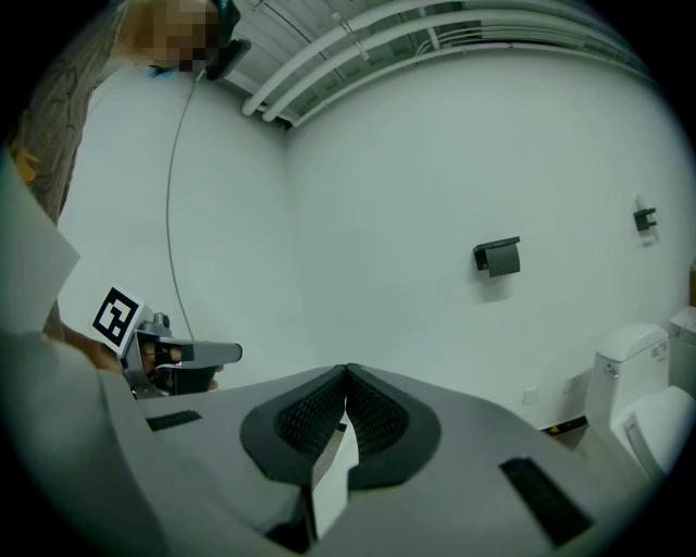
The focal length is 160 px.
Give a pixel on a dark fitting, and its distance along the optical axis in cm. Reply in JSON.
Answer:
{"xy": [499, 257], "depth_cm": 48.9}

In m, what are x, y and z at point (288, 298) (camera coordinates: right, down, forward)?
(-0.394, 0.137, 1.036)

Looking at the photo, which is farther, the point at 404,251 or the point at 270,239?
the point at 270,239

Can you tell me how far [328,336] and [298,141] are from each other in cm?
169.2

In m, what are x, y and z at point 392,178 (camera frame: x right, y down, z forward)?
(0.239, -0.546, 0.809)

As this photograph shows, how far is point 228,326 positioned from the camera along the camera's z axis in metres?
0.673

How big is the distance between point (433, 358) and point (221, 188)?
1.475m

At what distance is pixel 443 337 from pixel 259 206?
1.323 metres

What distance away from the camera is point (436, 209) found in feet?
2.298

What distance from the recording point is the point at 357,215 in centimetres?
92.3

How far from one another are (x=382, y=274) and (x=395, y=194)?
0.440 metres

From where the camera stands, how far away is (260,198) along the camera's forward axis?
0.985m

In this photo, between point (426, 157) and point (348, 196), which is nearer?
point (426, 157)

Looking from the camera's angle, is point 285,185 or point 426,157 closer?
point 426,157

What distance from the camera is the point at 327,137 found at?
1.048 m

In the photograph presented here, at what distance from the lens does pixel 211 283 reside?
645 mm

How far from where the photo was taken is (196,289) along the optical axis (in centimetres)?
57.7

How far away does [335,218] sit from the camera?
1.001 meters
